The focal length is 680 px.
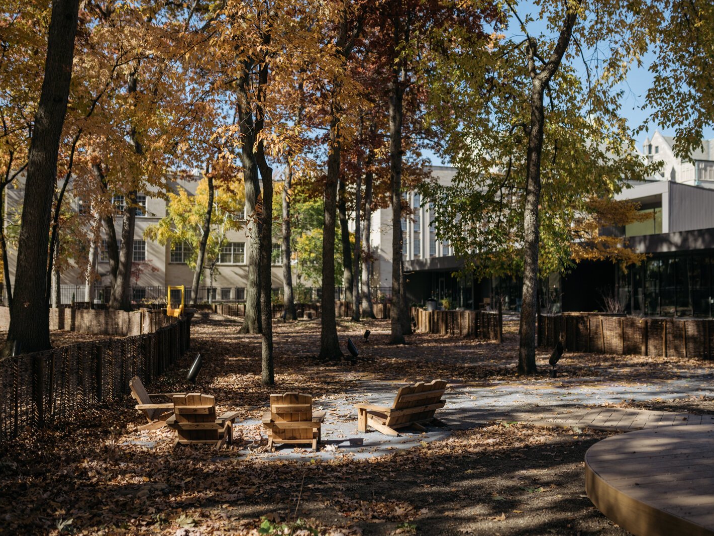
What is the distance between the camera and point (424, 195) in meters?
23.1

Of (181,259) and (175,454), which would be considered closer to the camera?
(175,454)

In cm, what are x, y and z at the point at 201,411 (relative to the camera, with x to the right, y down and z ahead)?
(-208, 191, 912)

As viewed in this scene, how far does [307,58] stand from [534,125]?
600 centimetres

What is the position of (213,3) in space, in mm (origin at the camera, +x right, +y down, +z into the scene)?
(-4933, -9069, 23433)

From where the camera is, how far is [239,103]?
17828 millimetres

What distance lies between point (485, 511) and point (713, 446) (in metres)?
2.32

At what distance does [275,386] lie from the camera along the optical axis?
49.7 ft

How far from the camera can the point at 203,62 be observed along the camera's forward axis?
15.5 meters

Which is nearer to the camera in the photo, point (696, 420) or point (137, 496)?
point (137, 496)

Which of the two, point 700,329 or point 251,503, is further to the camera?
point 700,329

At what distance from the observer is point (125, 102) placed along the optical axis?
24749 mm

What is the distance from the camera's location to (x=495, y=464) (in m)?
8.14

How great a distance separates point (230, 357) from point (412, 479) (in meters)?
14.1

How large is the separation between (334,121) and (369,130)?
51.0 feet

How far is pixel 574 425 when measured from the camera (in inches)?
398

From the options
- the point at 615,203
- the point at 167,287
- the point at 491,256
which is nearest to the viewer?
the point at 491,256

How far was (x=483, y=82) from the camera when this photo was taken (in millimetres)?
18203

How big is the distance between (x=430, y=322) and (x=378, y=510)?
25.7 m

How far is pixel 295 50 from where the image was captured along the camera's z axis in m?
14.9

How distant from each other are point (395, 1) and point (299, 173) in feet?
35.7

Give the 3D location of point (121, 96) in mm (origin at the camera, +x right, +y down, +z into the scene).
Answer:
(-8564, -6252, 24908)

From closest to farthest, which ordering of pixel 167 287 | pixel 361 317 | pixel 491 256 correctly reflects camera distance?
pixel 491 256 < pixel 361 317 < pixel 167 287
